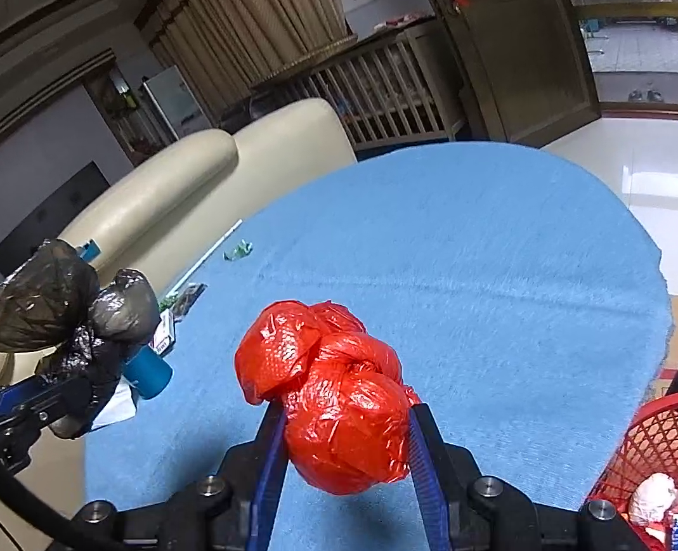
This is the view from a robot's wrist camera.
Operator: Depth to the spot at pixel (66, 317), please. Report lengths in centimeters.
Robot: Its depth is about 19.1 cm.
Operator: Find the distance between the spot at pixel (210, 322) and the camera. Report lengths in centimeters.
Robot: 55.7 cm.
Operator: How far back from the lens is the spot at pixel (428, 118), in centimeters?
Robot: It's about 206.5 cm away.
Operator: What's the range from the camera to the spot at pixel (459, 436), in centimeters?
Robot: Close to 24.5 cm.
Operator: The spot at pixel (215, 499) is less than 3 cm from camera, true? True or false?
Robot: False
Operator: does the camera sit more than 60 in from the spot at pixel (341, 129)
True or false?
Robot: False
